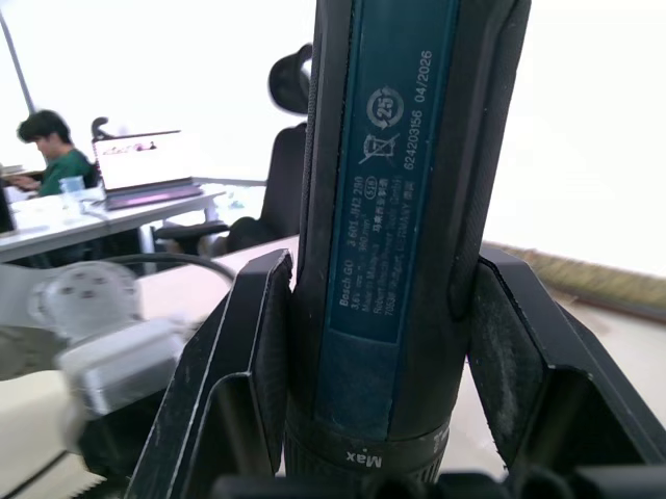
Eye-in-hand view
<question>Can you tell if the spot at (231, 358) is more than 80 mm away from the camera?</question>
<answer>No.</answer>
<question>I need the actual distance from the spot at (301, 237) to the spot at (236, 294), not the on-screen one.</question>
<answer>~1.6 cm.</answer>
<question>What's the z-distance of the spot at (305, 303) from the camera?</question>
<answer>~7.8 cm.</answer>
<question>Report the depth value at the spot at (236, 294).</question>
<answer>~7.3 cm.</answer>
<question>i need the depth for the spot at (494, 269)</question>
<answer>~7.5 cm.</answer>
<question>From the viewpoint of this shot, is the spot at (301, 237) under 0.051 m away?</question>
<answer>No.</answer>
